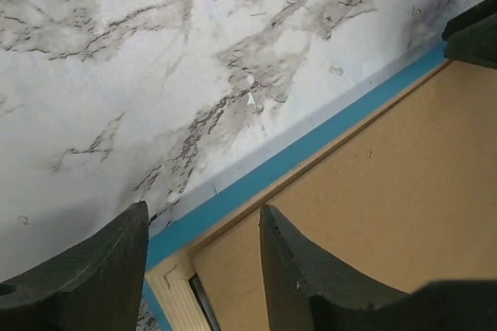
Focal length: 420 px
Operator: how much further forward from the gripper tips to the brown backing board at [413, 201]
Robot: Approx. 7.1 cm.
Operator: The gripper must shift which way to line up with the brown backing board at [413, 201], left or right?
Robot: Right, as far as I can tell.
